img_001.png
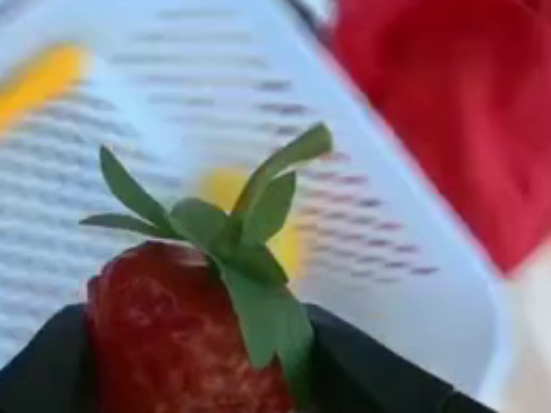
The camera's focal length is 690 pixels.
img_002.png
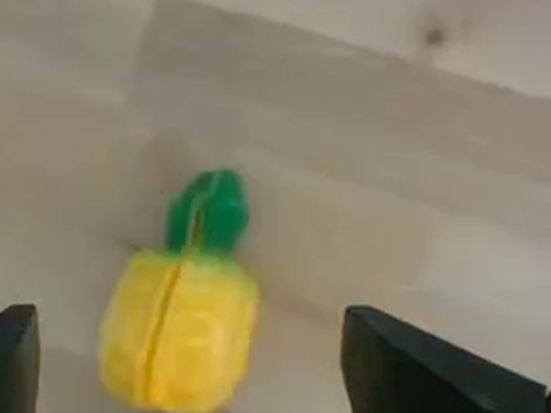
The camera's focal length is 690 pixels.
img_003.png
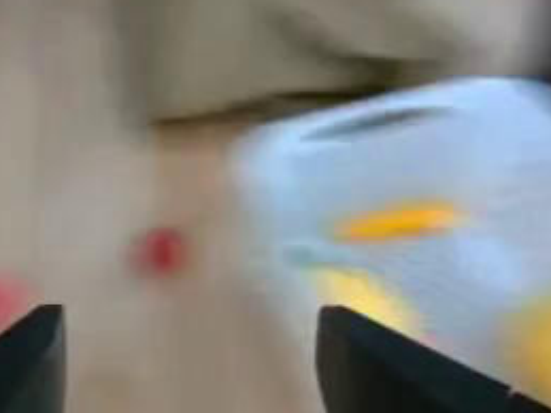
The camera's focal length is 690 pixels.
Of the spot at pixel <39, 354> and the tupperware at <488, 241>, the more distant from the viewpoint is the tupperware at <488, 241>.
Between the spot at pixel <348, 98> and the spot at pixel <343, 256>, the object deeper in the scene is the spot at pixel <348, 98>.
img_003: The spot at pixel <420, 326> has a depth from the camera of 350 millimetres.
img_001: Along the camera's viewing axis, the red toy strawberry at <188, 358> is 91 millimetres out.
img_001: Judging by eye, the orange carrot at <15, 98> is 245 millimetres from the camera.
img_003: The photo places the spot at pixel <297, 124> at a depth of 315 millimetres.
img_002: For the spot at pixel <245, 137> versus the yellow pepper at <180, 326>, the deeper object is the spot at pixel <245, 137>.
